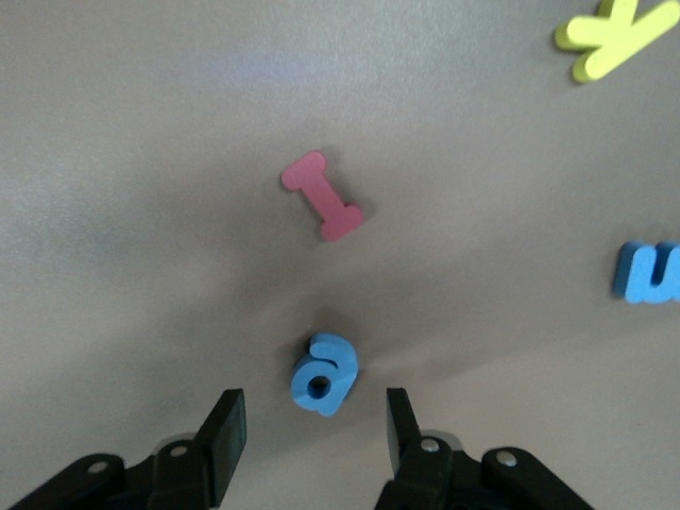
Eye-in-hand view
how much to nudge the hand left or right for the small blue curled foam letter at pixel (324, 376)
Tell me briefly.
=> 0.4 centimetres right.
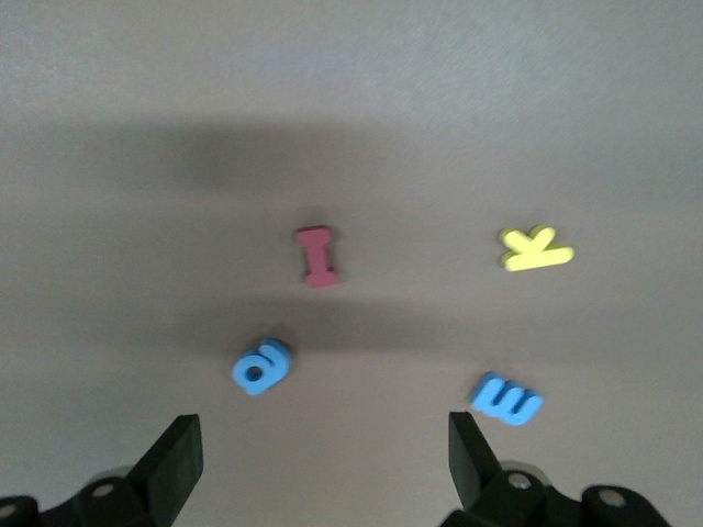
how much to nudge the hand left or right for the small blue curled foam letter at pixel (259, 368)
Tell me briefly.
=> 4.3 centimetres left.
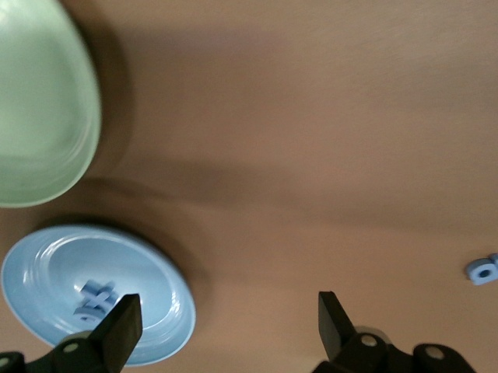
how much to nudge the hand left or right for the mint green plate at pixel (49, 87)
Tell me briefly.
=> 14.2 centimetres left.
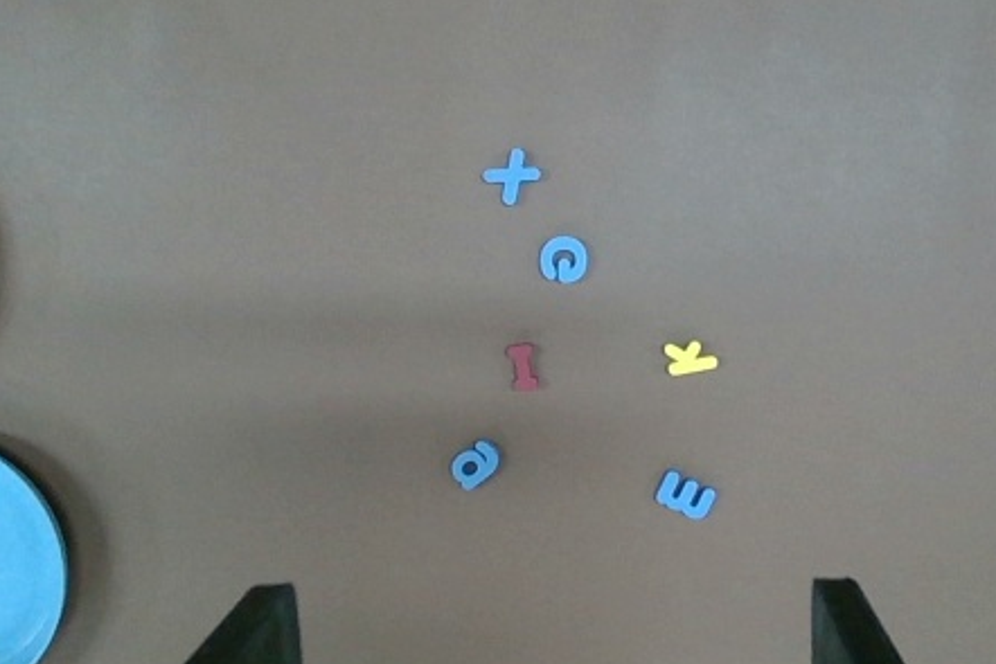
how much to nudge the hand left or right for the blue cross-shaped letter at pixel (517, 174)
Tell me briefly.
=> 5.1 centimetres left.
